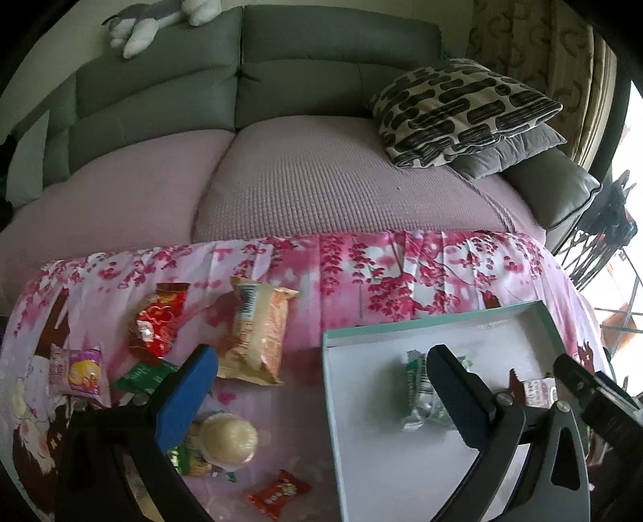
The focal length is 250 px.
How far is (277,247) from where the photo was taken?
29.4 cm

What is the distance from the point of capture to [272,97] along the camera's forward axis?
622mm

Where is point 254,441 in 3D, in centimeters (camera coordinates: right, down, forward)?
(-4.5, 11.2, 13.6)

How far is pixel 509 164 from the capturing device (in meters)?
0.419

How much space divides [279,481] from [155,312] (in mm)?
172

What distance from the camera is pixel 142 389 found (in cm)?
14.4

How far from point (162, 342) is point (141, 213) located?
31.1 cm

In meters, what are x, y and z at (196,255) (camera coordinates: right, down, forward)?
(-0.155, -0.026, 0.279)

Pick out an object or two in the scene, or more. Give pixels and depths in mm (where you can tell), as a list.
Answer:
- pink blossom cloth [361, 273]: 273 mm
- red foil pouch [156, 325]: 179 mm
- green packet [421, 391]: 166 mm
- dark green sachet [140, 375]: 154 mm
- small pink packet [78, 371]
- orange noodle-type bag [259, 333]: 185 mm

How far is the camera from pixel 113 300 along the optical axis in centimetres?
22.0

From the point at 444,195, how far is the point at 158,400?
47.0 centimetres

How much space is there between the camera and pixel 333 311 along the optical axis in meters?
0.240

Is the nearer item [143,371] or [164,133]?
[143,371]

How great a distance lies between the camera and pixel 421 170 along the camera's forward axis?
0.421 meters

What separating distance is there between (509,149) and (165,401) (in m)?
0.685

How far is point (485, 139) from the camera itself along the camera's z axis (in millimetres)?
347

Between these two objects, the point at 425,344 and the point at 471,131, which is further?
the point at 471,131

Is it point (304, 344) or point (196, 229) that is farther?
point (196, 229)
